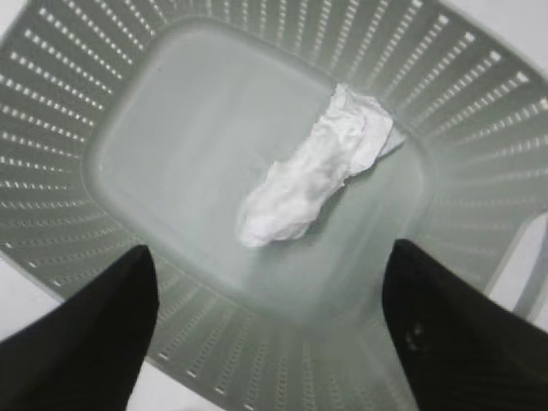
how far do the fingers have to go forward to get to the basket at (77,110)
~117 mm
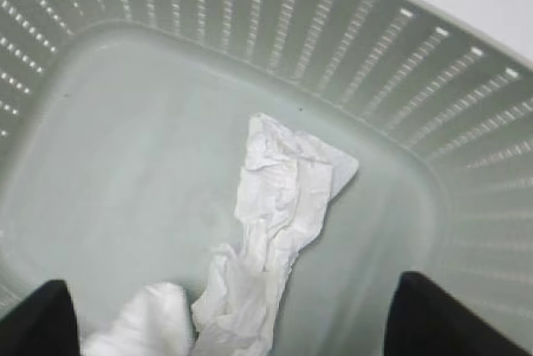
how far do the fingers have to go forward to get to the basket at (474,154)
~99 mm
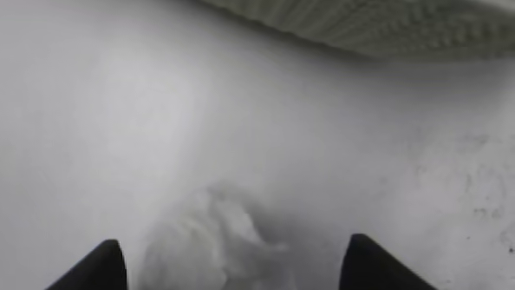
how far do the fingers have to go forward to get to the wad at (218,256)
~43 mm
